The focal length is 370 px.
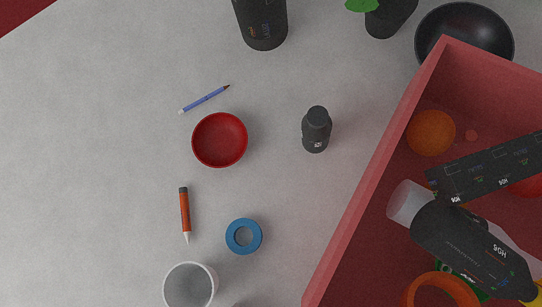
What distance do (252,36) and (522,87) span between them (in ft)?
1.344

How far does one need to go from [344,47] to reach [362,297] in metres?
0.428

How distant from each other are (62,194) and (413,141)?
23.77 inches

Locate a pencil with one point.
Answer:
(202, 100)

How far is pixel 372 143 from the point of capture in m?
0.628

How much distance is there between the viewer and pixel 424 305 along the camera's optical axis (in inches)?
22.17

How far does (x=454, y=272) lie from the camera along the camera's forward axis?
566mm

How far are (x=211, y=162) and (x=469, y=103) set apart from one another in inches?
16.76

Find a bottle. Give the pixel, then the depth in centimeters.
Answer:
[474, 254], 41.4 centimeters

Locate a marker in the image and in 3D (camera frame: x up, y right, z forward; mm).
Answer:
(185,213), at (-100, -142, 616)

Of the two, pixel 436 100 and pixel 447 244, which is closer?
pixel 447 244

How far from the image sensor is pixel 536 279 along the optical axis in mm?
498

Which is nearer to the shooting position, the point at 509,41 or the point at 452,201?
the point at 452,201

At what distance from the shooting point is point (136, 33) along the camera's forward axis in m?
0.717

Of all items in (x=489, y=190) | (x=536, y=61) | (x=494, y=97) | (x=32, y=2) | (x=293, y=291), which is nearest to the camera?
(x=489, y=190)

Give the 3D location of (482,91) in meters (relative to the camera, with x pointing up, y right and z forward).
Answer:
(0.089, 0.306, 0.533)

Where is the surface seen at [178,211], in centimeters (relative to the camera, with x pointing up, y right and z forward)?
(-9.9, -15.9, 63.3)

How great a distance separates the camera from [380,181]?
61.0 cm

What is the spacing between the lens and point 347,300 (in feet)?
1.885

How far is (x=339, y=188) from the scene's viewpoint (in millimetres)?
616
